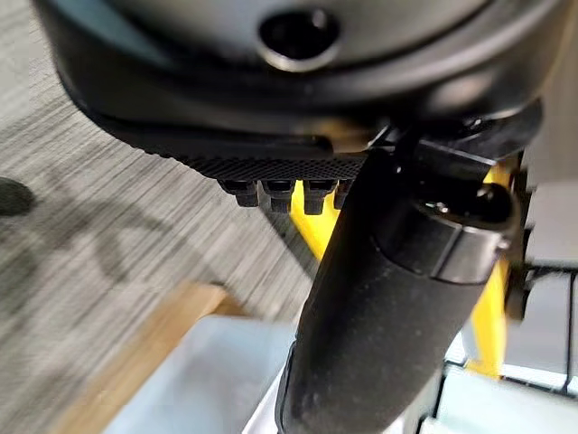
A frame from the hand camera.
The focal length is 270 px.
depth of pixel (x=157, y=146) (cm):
6.3
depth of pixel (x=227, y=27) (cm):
4.1
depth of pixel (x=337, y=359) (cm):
7.4
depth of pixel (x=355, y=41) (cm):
4.2
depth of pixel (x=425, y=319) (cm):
6.4
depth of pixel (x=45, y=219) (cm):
50.3
